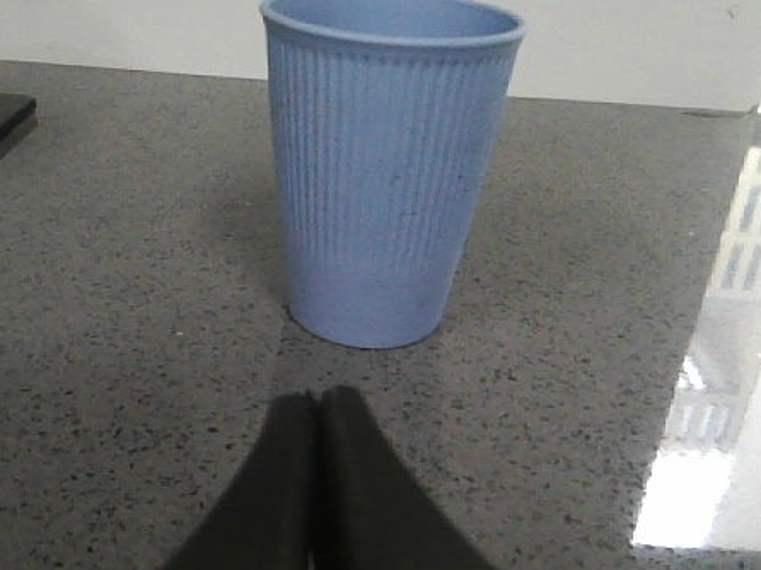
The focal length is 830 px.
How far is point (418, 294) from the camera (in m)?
0.271
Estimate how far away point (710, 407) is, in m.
0.267
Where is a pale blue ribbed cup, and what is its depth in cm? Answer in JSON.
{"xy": [389, 168], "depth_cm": 24.2}
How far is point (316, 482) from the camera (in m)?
0.091
